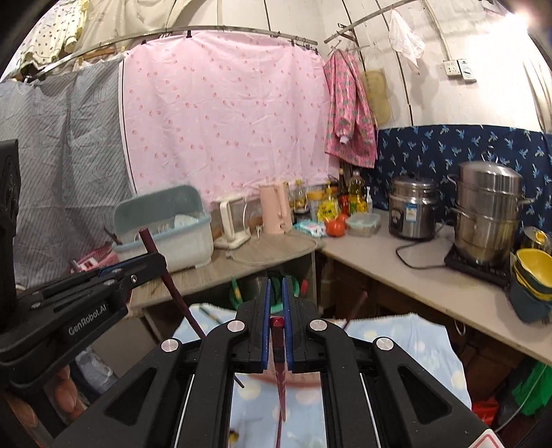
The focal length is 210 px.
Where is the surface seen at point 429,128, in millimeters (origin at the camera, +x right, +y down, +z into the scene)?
(752, -514, 771)

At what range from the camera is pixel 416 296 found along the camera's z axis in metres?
0.512

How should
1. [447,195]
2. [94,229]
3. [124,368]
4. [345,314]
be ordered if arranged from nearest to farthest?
[124,368] → [94,229] → [447,195] → [345,314]

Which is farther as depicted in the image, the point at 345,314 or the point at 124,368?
the point at 345,314

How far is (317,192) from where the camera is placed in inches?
44.62

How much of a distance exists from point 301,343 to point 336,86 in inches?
53.04

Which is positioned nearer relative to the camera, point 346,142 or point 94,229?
point 94,229

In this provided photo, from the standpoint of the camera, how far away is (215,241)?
3.207 feet

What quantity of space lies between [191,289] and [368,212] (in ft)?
3.016

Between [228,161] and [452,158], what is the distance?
3.597 feet

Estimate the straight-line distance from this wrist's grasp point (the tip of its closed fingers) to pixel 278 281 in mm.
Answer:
878

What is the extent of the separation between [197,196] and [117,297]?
32.03 inches

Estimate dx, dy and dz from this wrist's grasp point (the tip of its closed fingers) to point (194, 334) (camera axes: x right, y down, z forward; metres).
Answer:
(-0.231, 0.247, 0.384)

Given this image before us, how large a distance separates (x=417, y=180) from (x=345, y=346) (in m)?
0.936

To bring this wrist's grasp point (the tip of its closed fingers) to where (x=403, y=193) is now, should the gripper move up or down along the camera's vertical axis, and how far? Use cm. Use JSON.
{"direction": "up", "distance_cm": 20.0}

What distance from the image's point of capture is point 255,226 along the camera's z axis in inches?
44.93

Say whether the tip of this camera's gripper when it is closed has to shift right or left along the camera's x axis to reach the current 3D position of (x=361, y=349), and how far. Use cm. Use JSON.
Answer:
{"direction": "right", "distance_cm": 3.0}

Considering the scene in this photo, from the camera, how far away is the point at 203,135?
34.71 inches

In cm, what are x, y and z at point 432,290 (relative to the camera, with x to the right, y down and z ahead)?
(46.5, 17.7, 50.3)

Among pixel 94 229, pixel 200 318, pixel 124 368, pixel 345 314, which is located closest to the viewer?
pixel 200 318

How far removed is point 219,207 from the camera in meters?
0.906

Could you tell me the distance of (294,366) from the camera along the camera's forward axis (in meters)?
0.063

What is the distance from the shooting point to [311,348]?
0.067 m

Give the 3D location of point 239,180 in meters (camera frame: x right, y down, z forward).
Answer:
(-0.189, -0.258, 1.043)

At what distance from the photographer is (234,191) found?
1.043 m

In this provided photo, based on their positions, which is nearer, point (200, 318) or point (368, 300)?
point (200, 318)

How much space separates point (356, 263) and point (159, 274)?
0.712m
